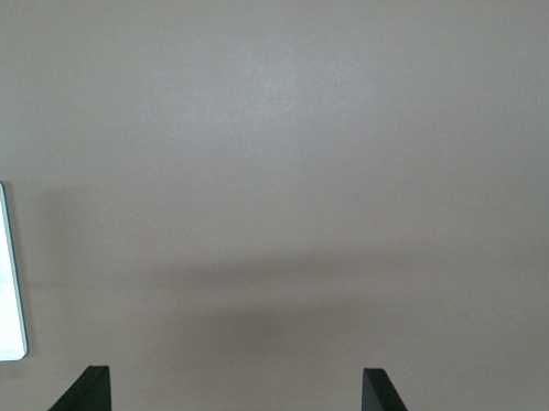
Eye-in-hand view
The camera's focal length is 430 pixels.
Judge whether pixel x=353, y=390 lies more than 100 centimeters away from the camera.
=> nope
depth from camera for pixel x=509, y=208
Report lengths in cm. Leave out the unit.
=> 54.0
How far does pixel x=179, y=103 lie from the point of view of this shot? Report lengths in cm. Leave out the unit.
=> 52.8
Where along the depth axis is pixel x=336, y=107, counting from the camera? Report lengths in cm. Leave out the unit.
=> 52.8
Estimate the real-world distance between pixel x=179, y=103 and pixel x=509, y=208. Report lengths in cm. Leave out the unit.
=> 43.4
Estimate depth: pixel x=356, y=396. Report lengths in cm. Leave out the unit.
=> 56.6
So how far is pixel x=336, y=107 from pixel x=19, y=15? Report lengths in cm. Leave out the unit.
=> 40.5
How far does pixel x=19, y=15 lie from the point of view of this shot? Report lengths in cm. Leave out the unit.
=> 51.8
